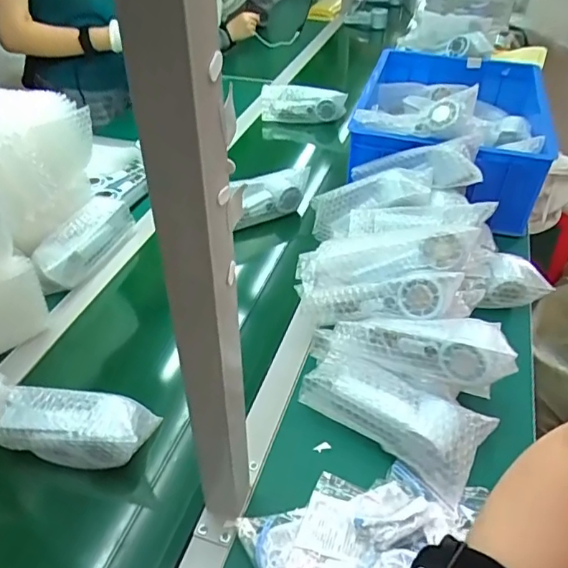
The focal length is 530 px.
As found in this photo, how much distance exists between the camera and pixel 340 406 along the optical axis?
2.039ft

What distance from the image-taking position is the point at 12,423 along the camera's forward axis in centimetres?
59.6

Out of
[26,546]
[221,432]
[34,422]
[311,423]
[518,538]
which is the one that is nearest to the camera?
[518,538]

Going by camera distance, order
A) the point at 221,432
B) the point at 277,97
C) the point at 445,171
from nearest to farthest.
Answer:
1. the point at 221,432
2. the point at 445,171
3. the point at 277,97

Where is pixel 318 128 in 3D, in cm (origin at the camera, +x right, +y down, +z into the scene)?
(8.5, -38.0, 130.3)

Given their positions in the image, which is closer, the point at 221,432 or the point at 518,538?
the point at 518,538

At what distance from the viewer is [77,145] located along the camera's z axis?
0.841 m

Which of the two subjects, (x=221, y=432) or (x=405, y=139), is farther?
(x=405, y=139)

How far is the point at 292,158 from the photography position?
1.434 m

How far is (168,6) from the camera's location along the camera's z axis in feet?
0.799

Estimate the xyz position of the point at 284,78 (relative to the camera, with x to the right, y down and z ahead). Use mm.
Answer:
(1, -790, 2050)

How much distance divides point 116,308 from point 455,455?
68.7cm

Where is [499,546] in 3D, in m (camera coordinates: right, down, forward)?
(0.134, 0.164, 0.332)

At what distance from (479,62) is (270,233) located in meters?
0.612

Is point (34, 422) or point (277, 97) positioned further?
point (277, 97)

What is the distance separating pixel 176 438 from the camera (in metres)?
0.641

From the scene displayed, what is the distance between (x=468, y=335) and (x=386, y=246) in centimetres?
16.1

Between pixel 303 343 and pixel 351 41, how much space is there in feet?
4.950

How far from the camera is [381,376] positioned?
25.25 inches

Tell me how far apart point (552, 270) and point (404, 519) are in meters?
1.178

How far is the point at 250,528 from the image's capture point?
1.800 feet

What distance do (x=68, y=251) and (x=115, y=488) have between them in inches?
14.24

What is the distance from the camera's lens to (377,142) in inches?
35.24
